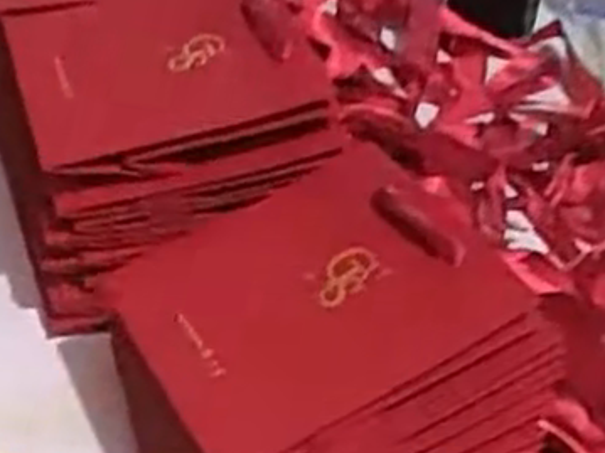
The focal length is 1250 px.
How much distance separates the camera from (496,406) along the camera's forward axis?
0.488 meters

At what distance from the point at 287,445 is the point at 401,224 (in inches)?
4.38

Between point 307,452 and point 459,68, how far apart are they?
15.70 inches

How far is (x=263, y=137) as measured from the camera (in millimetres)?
584

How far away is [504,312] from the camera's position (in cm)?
47.0

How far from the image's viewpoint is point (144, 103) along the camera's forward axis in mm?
597

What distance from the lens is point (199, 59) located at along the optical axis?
2.018 ft

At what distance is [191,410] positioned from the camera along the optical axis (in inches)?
19.27

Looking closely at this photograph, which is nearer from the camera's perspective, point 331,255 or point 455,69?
point 331,255

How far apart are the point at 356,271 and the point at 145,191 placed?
0.388 ft

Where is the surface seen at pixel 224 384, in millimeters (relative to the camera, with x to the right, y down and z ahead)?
(-31, 63, 494)

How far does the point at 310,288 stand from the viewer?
51.6cm

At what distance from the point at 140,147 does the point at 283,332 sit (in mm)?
126

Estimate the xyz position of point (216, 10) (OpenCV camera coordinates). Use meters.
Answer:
(-0.044, -0.111, 0.652)

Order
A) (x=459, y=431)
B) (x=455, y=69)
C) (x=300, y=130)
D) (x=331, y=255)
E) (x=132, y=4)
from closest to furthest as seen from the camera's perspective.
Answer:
(x=459, y=431)
(x=331, y=255)
(x=300, y=130)
(x=132, y=4)
(x=455, y=69)

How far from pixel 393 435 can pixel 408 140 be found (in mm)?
223

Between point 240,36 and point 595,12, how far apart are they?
35.3 centimetres

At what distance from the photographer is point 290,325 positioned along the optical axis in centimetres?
50.8

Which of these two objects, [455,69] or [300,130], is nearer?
[300,130]

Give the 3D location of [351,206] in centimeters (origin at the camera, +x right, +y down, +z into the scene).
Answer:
(2.1, -0.9, 54.9)

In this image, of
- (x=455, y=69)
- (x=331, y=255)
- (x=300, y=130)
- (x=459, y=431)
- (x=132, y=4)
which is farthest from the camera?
(x=455, y=69)

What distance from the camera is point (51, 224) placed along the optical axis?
591 millimetres

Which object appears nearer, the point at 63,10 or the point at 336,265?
the point at 336,265
